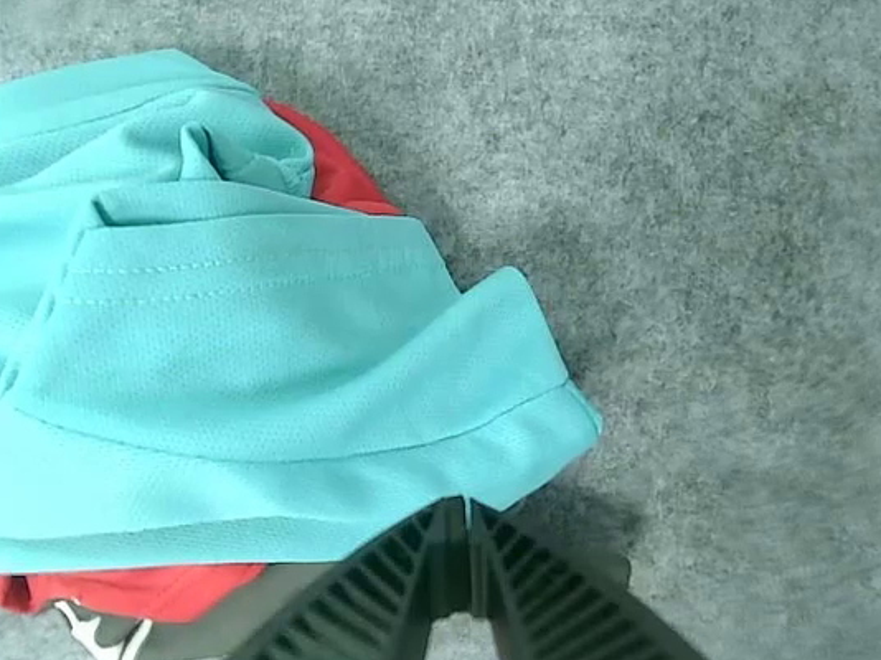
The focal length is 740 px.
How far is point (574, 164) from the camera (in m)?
0.254
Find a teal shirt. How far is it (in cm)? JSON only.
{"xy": [233, 360], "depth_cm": 17.4}
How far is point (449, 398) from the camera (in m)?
0.200
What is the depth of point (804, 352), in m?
0.256
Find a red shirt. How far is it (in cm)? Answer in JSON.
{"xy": [332, 167], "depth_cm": 22.7}
